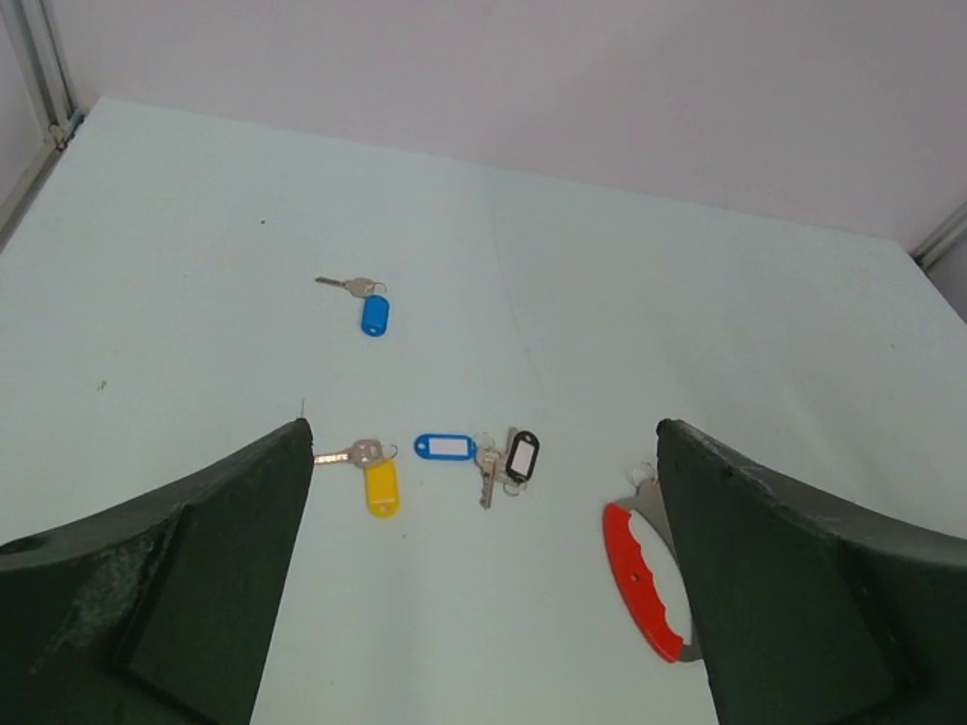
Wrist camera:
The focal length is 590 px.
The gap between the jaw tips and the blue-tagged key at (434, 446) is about 31.3cm.
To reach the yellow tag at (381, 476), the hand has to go left.
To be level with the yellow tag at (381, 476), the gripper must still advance 12.9cm.
